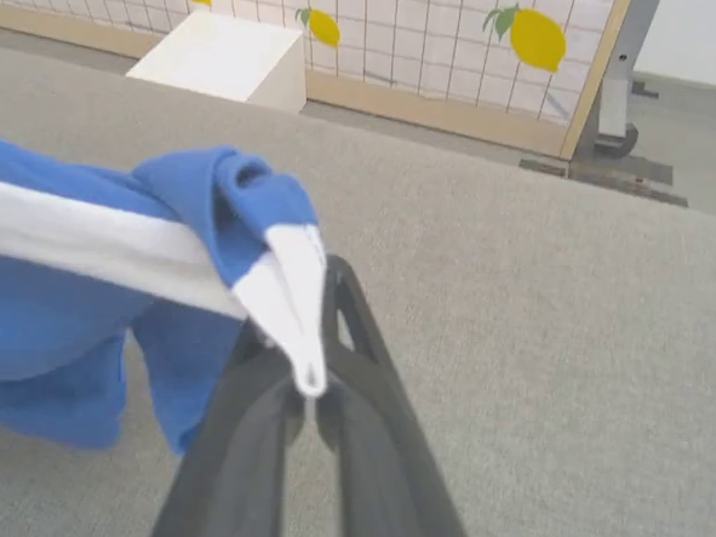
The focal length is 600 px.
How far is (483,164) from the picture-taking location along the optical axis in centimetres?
48.3

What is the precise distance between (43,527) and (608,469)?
28.8 cm

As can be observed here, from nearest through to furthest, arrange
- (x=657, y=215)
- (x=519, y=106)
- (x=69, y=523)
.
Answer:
(x=69, y=523) → (x=657, y=215) → (x=519, y=106)

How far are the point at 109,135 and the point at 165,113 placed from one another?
5.3 centimetres

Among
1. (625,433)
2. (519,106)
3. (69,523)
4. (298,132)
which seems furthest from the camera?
(519,106)

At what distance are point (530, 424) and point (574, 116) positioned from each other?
27.88 inches

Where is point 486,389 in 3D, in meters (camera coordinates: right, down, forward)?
(0.071, 0.066, 0.350)

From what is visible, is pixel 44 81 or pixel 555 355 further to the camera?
pixel 44 81

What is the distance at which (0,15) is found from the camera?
120.4 cm

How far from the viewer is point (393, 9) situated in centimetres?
89.1

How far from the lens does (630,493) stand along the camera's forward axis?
32.0 cm

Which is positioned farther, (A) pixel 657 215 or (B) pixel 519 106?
(B) pixel 519 106

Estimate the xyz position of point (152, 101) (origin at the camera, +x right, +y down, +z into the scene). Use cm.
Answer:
(-18.3, -15.0, 51.2)

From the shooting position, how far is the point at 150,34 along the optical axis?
3.598 ft

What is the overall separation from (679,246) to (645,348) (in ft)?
0.32

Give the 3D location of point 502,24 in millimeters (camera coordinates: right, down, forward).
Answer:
(208, -349, 858)

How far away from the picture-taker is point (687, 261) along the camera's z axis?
16.57 inches

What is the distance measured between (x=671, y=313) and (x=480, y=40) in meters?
0.61

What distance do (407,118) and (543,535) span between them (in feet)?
2.72

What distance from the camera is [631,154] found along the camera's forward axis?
99.5 centimetres

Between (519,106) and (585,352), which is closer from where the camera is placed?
(585,352)

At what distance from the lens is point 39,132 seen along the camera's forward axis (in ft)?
1.56

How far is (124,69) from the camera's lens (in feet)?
3.72
